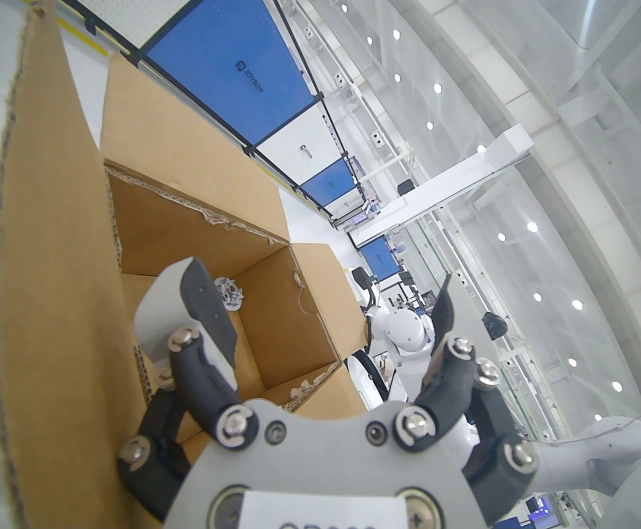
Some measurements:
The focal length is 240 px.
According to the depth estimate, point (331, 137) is 358 cm from the camera.
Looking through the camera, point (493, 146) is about 427 cm away.
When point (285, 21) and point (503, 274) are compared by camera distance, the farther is point (503, 274).
